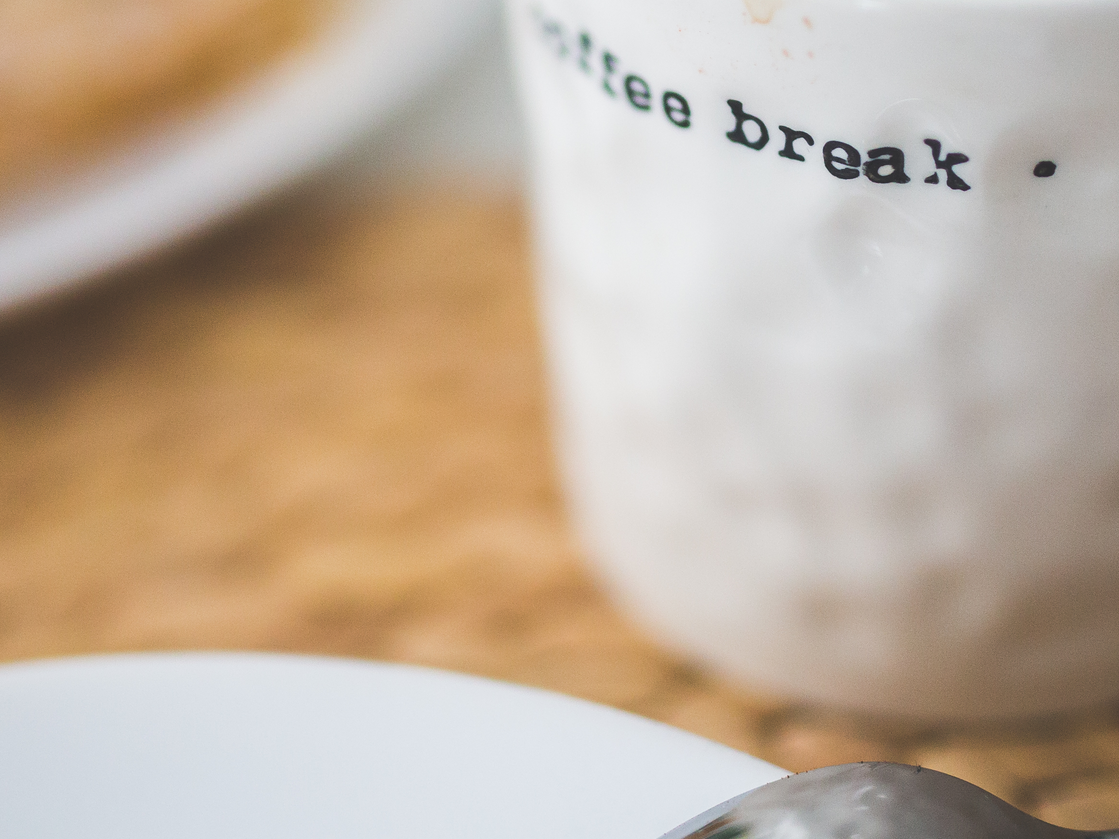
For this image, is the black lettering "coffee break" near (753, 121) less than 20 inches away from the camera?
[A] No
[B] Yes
B
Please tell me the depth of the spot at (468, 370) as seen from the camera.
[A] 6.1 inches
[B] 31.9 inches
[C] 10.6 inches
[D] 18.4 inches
C
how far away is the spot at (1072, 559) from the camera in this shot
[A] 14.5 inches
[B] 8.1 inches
B
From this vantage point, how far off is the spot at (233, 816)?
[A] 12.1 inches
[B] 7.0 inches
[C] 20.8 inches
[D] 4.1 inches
B
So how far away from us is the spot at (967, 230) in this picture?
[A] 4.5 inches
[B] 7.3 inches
B
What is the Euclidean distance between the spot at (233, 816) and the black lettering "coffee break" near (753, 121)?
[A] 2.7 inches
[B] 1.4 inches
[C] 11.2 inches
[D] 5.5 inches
A
